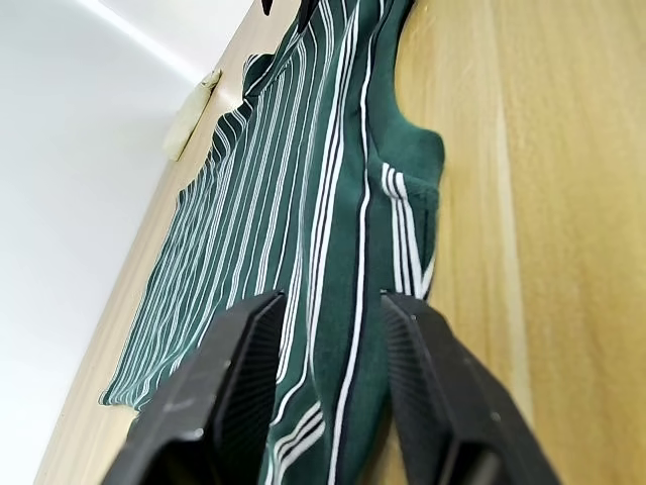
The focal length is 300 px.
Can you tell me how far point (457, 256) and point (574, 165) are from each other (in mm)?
42

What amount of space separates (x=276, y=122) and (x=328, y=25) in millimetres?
89

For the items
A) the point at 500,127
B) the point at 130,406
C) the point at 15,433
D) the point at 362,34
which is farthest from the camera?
the point at 15,433

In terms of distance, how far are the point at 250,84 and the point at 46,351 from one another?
596mm

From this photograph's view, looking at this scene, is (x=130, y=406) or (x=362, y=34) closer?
(x=362, y=34)

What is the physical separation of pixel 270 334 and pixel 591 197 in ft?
0.317

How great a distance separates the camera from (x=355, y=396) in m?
0.110

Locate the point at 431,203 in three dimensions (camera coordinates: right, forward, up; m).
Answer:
(0.041, 0.121, 0.023)

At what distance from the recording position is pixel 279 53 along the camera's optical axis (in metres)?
0.348

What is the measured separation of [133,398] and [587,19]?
1.372ft

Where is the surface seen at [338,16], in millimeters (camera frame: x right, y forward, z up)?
(8, 243, 195)

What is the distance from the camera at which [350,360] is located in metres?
0.116

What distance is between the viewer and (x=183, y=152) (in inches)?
26.34

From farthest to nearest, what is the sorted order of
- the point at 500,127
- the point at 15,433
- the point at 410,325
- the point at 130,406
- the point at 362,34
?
1. the point at 15,433
2. the point at 130,406
3. the point at 362,34
4. the point at 500,127
5. the point at 410,325

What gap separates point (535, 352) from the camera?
0.270 ft

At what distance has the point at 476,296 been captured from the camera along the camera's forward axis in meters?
0.099

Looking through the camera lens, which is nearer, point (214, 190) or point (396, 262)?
point (396, 262)

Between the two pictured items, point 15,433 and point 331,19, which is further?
point 15,433

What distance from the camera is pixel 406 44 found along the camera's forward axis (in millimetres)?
177

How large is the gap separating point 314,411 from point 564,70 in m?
0.152

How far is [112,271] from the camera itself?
65.4 centimetres

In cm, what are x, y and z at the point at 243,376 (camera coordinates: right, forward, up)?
(-1.7, 6.3, -2.3)

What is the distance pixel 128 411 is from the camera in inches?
12.47
